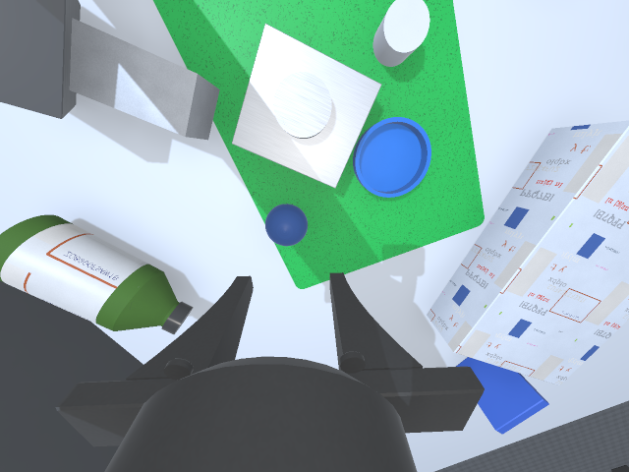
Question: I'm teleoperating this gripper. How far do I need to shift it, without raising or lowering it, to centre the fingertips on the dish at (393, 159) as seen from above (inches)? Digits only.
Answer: 4

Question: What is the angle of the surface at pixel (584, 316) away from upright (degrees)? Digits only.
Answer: 90

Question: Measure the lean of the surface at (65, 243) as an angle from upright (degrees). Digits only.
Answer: 19

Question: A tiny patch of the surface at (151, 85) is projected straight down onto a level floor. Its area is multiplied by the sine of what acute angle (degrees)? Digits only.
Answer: 90

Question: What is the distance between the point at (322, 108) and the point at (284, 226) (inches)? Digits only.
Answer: 4

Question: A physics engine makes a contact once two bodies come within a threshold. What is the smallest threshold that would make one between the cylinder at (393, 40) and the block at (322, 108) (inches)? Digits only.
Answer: 1

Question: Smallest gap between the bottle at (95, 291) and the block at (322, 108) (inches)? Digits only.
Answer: 6

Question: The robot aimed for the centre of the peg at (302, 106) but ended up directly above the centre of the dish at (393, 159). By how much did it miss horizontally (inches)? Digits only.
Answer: 3

